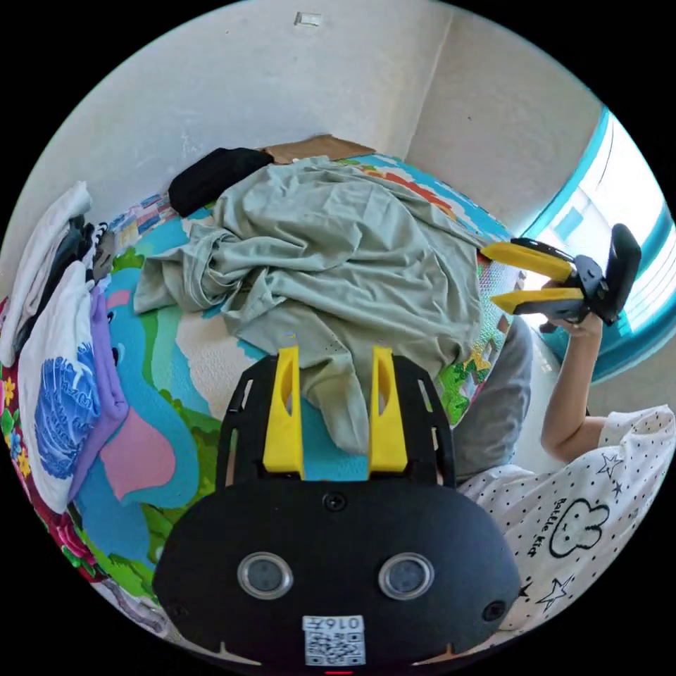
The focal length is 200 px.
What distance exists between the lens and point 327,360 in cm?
25.0

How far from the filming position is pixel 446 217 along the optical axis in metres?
0.442

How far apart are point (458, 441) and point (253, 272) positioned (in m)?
0.625

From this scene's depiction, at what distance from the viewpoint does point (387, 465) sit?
6.0cm

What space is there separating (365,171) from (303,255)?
53.3 cm

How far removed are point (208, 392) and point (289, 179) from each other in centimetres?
61.6

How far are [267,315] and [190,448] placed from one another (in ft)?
0.723

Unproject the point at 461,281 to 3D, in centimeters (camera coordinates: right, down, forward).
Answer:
(24.9, -13.0, 35.2)

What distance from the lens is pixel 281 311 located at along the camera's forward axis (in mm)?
280

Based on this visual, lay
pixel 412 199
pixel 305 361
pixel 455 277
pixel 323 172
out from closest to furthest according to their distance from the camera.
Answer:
pixel 305 361, pixel 455 277, pixel 412 199, pixel 323 172

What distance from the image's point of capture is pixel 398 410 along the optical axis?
79 millimetres

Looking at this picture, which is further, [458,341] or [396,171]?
[396,171]

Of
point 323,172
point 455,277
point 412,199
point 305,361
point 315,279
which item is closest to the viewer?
point 305,361

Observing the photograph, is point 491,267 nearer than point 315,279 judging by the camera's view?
No

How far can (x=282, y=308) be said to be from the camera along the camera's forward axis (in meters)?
0.281

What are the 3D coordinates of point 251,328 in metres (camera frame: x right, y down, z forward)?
(-0.130, -0.024, 0.272)

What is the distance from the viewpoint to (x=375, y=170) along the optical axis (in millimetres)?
561

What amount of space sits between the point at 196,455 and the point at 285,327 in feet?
0.723

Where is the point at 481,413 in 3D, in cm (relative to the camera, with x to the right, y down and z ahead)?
(35.7, 17.4, 41.1)

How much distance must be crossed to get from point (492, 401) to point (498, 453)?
151mm

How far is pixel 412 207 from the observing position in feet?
1.454

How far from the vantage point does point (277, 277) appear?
288 millimetres

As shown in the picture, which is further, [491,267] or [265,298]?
[491,267]
